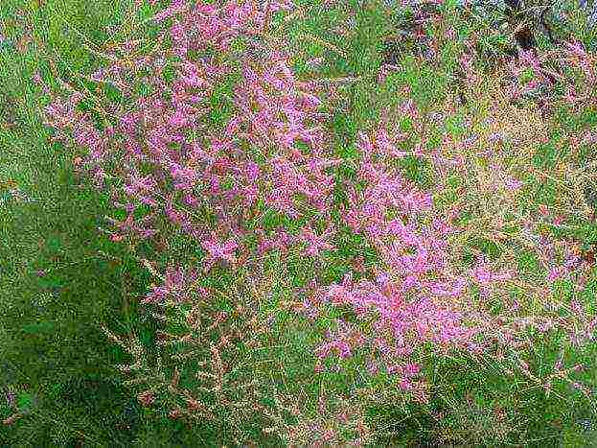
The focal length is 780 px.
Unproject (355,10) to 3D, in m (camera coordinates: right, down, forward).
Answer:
(0.24, -0.89, 3.24)

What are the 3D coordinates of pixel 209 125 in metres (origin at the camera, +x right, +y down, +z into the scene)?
(-0.27, -0.30, 2.39)

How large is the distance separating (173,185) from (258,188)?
0.27 meters

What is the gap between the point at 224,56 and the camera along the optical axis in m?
2.28

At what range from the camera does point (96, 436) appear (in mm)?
2602

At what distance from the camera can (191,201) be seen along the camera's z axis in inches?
88.9

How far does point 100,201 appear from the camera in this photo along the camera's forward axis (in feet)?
8.42

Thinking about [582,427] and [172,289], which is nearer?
[172,289]

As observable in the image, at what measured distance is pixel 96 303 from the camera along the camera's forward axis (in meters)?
2.52

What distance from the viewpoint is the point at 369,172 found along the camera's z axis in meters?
2.57

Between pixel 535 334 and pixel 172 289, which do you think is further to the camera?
pixel 535 334

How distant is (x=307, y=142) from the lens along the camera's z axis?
283 cm

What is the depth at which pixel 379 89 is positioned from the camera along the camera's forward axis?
3.27 m

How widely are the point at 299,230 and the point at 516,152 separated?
1.28 meters

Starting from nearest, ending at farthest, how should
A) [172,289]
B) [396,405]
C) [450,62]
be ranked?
1. [172,289]
2. [396,405]
3. [450,62]

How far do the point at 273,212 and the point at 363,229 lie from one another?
0.33m

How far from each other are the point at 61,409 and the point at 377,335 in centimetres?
115

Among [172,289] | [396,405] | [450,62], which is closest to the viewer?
[172,289]

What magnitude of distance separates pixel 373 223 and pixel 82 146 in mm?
935

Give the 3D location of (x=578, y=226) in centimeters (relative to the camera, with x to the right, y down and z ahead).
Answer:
(116, 1, 321)

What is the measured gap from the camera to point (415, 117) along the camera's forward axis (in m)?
3.18

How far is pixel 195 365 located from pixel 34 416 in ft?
1.99

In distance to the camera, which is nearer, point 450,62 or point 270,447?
point 270,447
